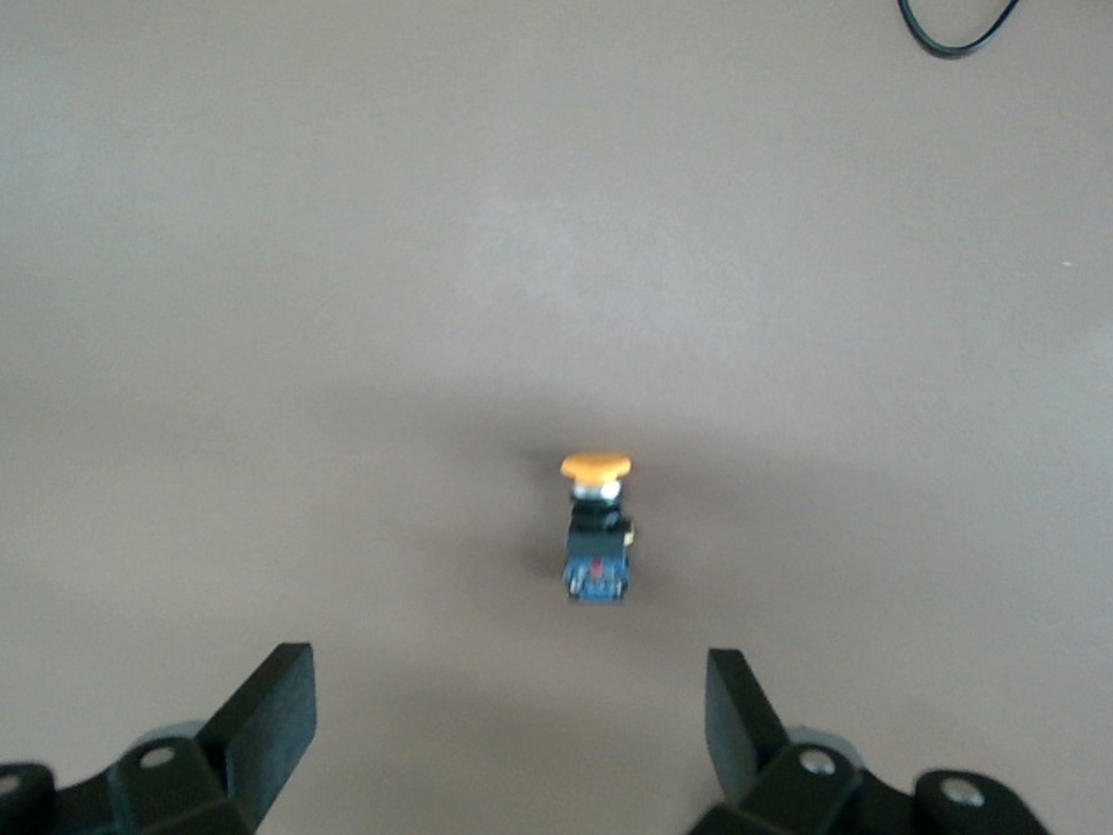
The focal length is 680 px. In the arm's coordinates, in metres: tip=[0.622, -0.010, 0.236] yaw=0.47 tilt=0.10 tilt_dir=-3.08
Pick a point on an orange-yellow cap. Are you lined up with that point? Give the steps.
Orange-yellow cap: at (588, 468)
Going straight down, the gripper lands at: (572, 497)
Gap right in the picture ~ 0.009 m
Gap up in the picture ~ 0.017 m
Picture right, in the arm's axes = (cos(yaw), sin(yaw)) = (cos(0.47), sin(0.47)) = (0.892, 0.453)
Picture up, in the arm's axes = (-sin(yaw), cos(yaw)) = (-0.453, 0.892)
Move = gap right * picture right + gap up * picture up = 0.009 * (0.892, 0.453) + 0.017 * (-0.453, 0.892) = (0.000, 0.019) m
Target = tip + move = (0.622, -0.010) + (0.000, 0.019) = (0.622, 0.009) m
Distance to move = sqrt(0.000**2 + 0.019**2) = 0.019 m
Lined up (within 0.02 m)? 0.019 < 0.02, so yes
